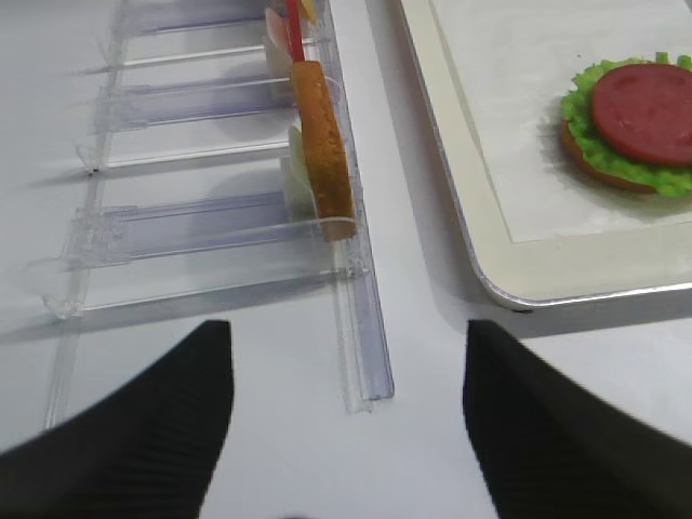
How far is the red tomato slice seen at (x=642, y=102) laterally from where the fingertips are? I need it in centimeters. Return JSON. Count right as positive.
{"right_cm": 18.8}
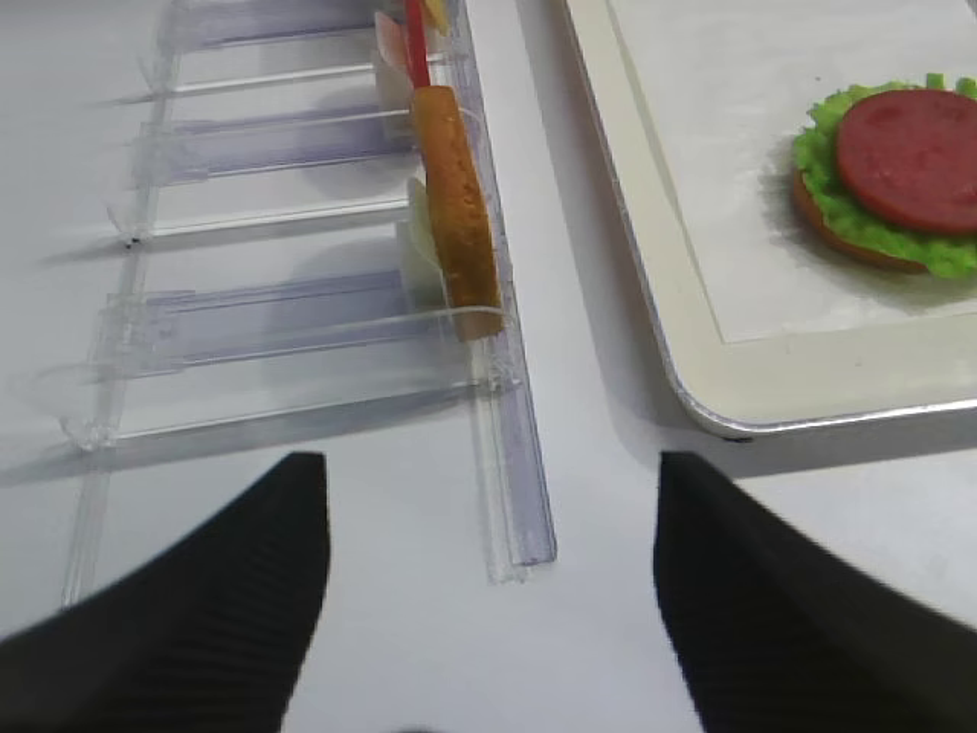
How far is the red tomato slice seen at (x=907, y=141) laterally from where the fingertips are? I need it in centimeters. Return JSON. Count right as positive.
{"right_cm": 18.8}
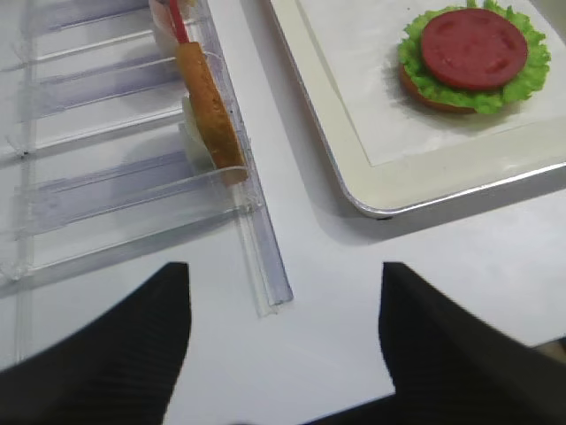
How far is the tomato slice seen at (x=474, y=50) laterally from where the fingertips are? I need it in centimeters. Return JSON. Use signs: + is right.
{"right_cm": 15.1}
